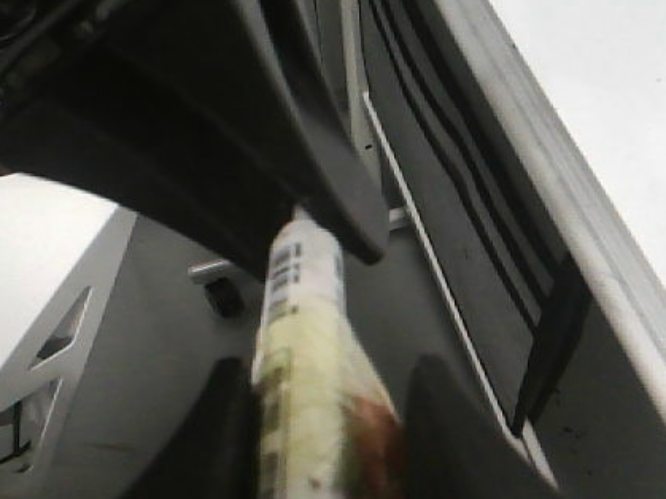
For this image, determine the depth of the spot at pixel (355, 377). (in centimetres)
The camera is 11.5 centimetres from the spot at pixel (355, 377).

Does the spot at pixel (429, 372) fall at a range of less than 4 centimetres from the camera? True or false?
False.

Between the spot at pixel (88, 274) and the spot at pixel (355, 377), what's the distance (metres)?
About 0.360 metres, straight-line.

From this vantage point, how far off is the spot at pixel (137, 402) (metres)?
Close to 1.187 metres.

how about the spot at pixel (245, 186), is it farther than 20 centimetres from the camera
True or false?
False.

